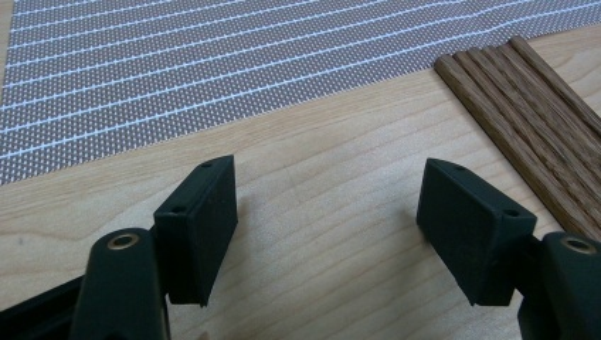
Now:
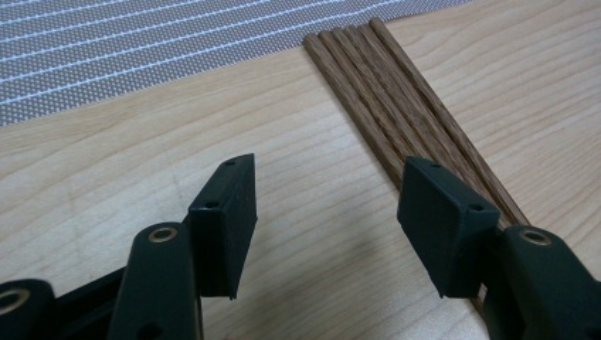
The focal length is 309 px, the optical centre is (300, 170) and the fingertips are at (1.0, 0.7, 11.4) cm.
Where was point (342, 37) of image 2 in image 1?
[482, 59]
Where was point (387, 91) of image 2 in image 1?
[549, 124]
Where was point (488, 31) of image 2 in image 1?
out of view
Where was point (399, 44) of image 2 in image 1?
[550, 67]
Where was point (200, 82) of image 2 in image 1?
[323, 107]
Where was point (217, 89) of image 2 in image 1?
[343, 116]
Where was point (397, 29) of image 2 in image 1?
[538, 49]
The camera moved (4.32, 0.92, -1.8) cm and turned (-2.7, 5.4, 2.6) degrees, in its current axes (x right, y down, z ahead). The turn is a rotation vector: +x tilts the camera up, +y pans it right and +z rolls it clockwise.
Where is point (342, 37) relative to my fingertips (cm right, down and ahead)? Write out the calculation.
Same point in image 1: (482, 59)
Lens distortion: small
With the camera's turn undone = (482, 59) rotated by (2.7, -5.4, -2.6) degrees = (442, 41)
Shift in x = 442 − 342 = 100 px
Pixels from centre = 442 − 300 = 142 px
Depth = (focal length × move right − pixels from centre × move ahead) / shift = (309 × 4.32 − 142 × (-1.8)) / 100 = (1334.88 − (-255.6)) / 100 = 1590.48 / 100 = 15.9 cm
Right of the camera = (x − centre x) × depth / focal length = (342 − 300) × 15.9 / 309 = 2.2 cm
Down from the camera = (y − centre y) × depth / focal length = (37 − 170) × 15.9 / 309 = -6.8 cm
From the fingertips = (right, down, depth) − fingertips = (2.2, -6.8, 15.9) − (1.0, 0.7, 11.4) = (1.2, -7.5, 4.5) cm
Would closing now pinch that exact spot? no
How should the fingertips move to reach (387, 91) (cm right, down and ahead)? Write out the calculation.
Same point in image 1: (549, 124)
Lens distortion: small
With the camera's turn undone = (549, 124) rotated by (2.7, -5.4, -2.6) degrees = (504, 103)
Shift in x = 504 − 387 = 117 px
Pixels from centre = 504 − 300 = 204 px
Depth = (focal length × move right − pixels from centre × move ahead) / shift = (309 × 4.32 − 204 × (-1.8)) / 117 = (1334.88 − (-367.2)) / 117 = 1702.08 / 117 = 14.5 cm
Right of the camera = (x − centre x) × depth / focal length = (387 − 300) × 14.5 / 309 = 4.1 cm
Down from the camera = (y − centre y) × depth / focal length = (91 − 170) × 14.5 / 309 = -3.7 cm
From the fingertips = (right, down, depth) − fingertips = (4.1, -3.7, 14.5) − (1.0, 0.7, 11.4) = (3.1, -4.4, 3.1) cm
Would closing now pinch that exact spot? no
